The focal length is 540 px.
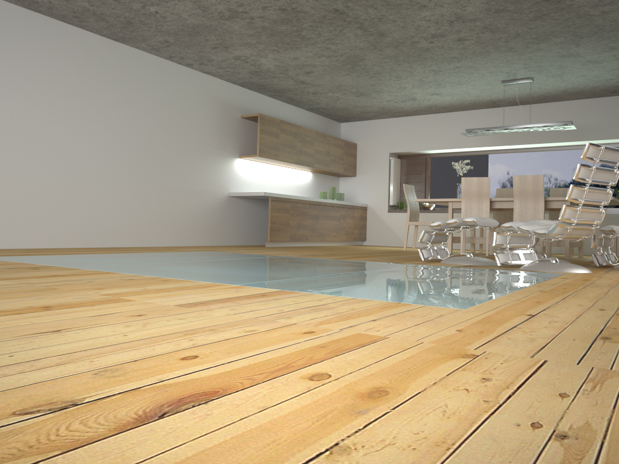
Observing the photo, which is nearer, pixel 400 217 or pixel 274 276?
pixel 274 276

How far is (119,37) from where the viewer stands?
6.22 metres

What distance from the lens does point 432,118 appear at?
9.79 metres

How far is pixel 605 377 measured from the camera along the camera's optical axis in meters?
1.07

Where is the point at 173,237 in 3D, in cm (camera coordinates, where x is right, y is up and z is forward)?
(-182, -28, 715)

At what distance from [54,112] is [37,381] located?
5.48 meters

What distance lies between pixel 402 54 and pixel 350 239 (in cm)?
414

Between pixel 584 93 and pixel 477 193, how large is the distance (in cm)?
274

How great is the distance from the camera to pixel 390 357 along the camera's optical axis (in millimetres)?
1178

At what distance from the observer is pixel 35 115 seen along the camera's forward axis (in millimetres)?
5557

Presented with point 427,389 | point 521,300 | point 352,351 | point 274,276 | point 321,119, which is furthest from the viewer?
point 321,119

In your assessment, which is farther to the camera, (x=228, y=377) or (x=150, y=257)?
(x=150, y=257)

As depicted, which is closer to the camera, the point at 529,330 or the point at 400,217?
the point at 529,330

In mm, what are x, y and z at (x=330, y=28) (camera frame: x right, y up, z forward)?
(231, 2021, 5761)

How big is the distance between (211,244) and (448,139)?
468cm

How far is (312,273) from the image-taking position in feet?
11.1

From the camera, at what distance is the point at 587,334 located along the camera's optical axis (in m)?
1.53

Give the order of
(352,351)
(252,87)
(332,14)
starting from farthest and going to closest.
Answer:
1. (252,87)
2. (332,14)
3. (352,351)

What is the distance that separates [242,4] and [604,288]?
4051mm

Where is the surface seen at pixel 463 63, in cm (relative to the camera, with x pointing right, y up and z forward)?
(196, 195, 682)

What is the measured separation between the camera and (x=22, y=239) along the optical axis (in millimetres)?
5461

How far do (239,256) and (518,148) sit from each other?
6222mm

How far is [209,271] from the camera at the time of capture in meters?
3.31
